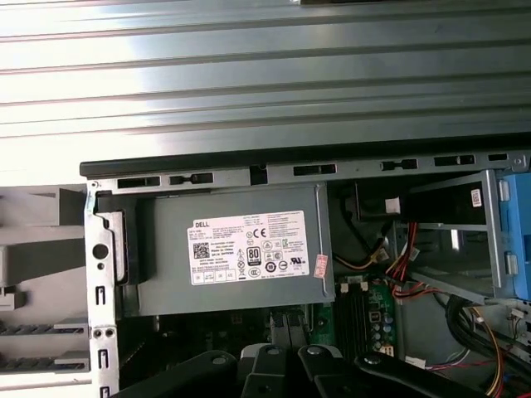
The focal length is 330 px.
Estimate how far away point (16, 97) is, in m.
0.38
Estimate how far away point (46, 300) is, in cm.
36.2
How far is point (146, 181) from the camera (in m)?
0.21
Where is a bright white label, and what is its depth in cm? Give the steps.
Pixel: (253, 246)
Edge pixels: (189, 253), (306, 242)
Size in the image = sqrt((306 - 189)**2 + (253 - 242)**2) = 118 px
Actual size ~ 7.7 cm
Distance = focal length * actual size / size in the image = 330 * 7.7 / 118 = 21.5 cm
